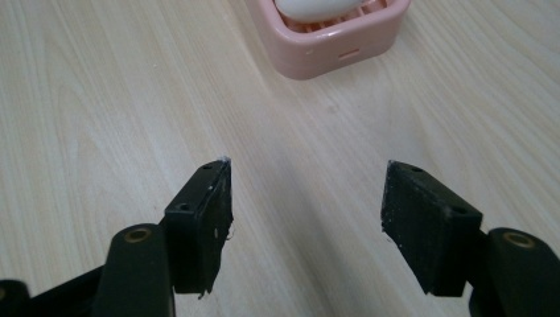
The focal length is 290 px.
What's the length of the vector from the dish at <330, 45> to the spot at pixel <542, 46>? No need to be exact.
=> About 14cm
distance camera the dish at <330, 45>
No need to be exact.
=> About 16cm
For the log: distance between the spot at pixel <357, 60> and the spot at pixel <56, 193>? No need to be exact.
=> About 20cm
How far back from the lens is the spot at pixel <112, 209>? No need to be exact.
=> About 16cm
